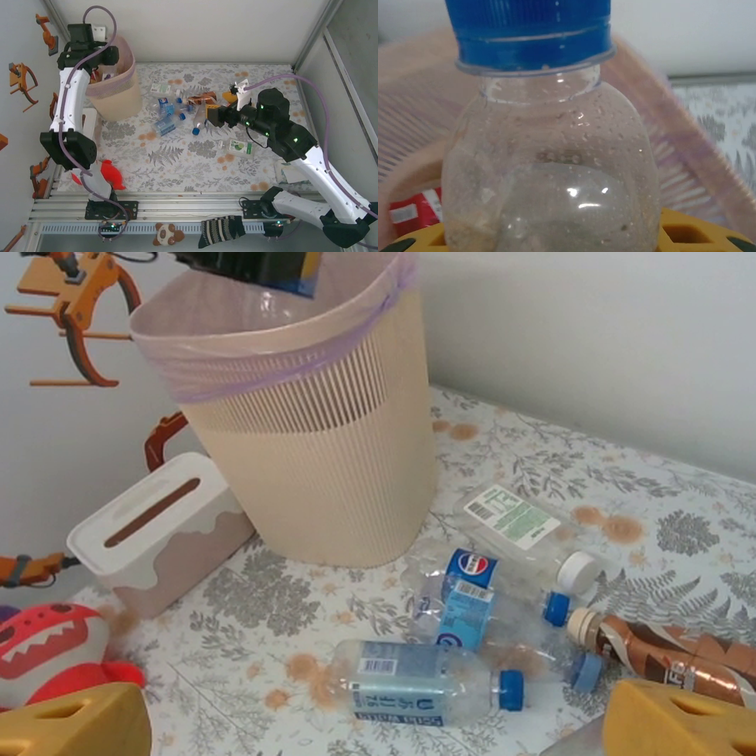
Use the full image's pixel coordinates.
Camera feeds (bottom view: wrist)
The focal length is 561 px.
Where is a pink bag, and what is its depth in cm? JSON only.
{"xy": [272, 337], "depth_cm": 41.2}
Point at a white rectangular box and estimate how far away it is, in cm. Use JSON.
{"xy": [152, 529], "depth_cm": 62.2}
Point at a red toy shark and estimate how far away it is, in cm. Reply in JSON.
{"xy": [39, 650], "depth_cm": 52.7}
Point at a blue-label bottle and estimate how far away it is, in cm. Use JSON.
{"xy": [421, 681], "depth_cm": 45.3}
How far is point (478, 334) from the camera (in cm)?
82.3
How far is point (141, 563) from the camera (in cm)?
60.1
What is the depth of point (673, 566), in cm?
54.4
